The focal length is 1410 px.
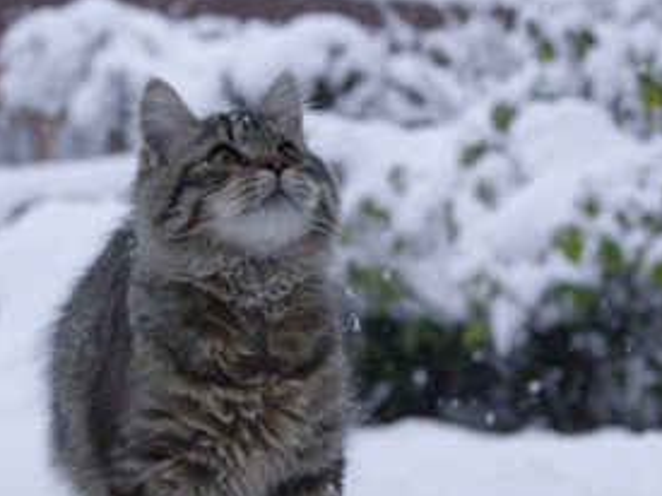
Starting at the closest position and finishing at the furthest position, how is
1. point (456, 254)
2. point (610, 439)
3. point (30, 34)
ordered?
point (610, 439) < point (456, 254) < point (30, 34)

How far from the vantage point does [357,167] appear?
566 centimetres

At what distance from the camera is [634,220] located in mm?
4986

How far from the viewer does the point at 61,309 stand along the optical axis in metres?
3.03

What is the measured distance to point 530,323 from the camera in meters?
5.20

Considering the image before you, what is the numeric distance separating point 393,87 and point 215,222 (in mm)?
4827

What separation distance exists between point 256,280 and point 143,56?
532cm

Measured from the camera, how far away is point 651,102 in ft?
16.9

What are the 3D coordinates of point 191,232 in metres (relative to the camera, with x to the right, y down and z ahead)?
(-0.23, -0.03, 2.29)

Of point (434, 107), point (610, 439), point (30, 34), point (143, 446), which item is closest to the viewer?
point (143, 446)

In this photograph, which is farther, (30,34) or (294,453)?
(30,34)

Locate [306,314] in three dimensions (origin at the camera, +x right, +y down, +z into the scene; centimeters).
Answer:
(-4, 11, 231)

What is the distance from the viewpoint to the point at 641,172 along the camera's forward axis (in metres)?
5.11

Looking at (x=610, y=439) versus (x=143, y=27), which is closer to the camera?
(x=610, y=439)

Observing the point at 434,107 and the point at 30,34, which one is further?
the point at 30,34

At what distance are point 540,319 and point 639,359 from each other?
47cm

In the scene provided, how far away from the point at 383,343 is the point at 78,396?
2.99 meters

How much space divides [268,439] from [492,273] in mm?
2871

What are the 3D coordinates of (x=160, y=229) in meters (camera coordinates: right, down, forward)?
(-0.28, -0.03, 2.33)

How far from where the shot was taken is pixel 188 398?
219 centimetres

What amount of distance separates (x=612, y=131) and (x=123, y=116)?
146 inches

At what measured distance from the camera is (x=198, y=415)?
7.19 ft

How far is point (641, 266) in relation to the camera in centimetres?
499
